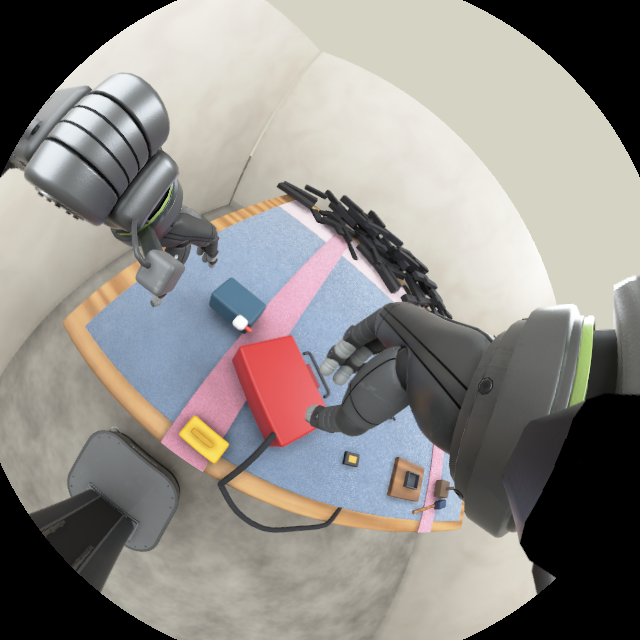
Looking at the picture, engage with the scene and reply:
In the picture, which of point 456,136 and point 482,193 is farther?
point 482,193

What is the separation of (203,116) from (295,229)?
1042 mm

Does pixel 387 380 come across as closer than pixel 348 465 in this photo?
Yes

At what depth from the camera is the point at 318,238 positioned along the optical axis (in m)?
0.97

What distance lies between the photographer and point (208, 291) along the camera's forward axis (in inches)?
19.95

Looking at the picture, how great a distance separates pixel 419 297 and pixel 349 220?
633 mm

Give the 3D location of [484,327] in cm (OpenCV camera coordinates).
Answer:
(171.6, 7.8, 173.8)

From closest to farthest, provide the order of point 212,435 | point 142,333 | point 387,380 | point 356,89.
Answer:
1. point 387,380
2. point 212,435
3. point 142,333
4. point 356,89

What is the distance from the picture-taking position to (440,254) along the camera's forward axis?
152.4cm

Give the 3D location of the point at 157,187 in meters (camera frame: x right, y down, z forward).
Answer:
(-0.097, -0.079, 0.082)

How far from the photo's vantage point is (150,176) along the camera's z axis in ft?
0.24

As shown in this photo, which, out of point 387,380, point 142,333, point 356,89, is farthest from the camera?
point 356,89

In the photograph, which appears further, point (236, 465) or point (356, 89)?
point (356, 89)

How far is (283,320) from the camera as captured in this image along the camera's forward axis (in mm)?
596

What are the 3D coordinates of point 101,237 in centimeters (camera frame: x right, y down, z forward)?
(-130.9, -49.4, 70.2)

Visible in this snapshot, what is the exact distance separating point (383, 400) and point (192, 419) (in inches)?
15.49

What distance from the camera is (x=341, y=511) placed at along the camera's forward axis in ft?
1.26

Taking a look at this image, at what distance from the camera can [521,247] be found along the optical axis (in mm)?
1137

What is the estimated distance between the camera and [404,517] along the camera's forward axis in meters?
0.44

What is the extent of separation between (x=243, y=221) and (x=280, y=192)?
120.3cm

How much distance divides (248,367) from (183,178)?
1526 mm

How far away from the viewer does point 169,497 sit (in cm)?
44.8

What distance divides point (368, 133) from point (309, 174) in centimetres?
60.3
